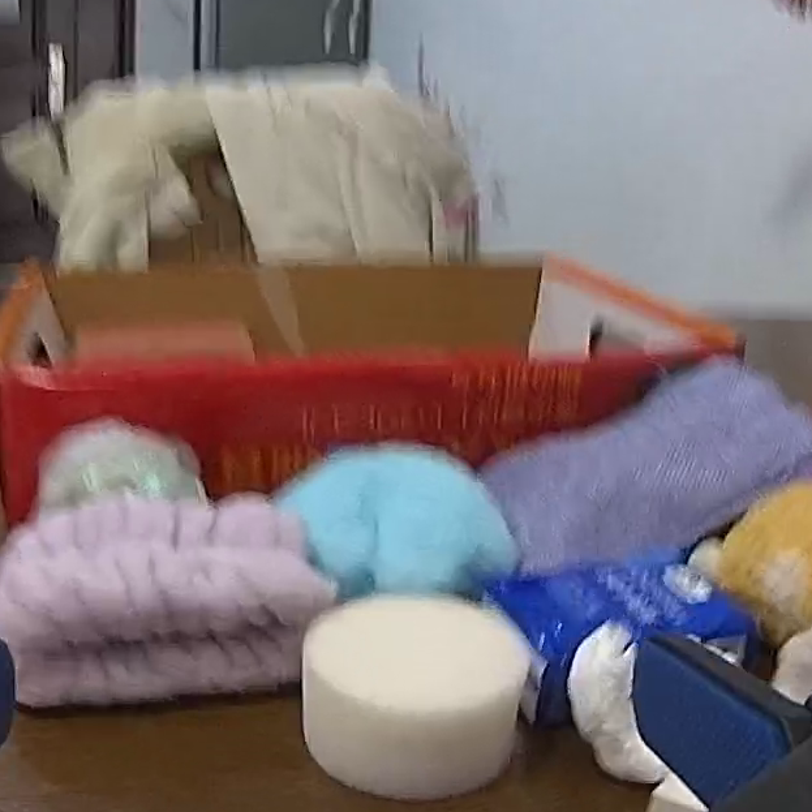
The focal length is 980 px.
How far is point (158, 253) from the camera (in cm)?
122.2
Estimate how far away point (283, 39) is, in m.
3.034
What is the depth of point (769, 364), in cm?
66.7
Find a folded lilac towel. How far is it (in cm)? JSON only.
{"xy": [150, 615], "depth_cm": 26.2}
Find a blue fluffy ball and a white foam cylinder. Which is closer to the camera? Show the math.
Blue fluffy ball: at (398, 531), depth ≈ 32.8 cm
White foam cylinder: at (413, 700), depth ≈ 23.1 cm
Comparison: 23.1 < 32.8
Closer: white foam cylinder
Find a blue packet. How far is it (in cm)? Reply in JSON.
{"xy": [632, 609], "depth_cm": 28.1}
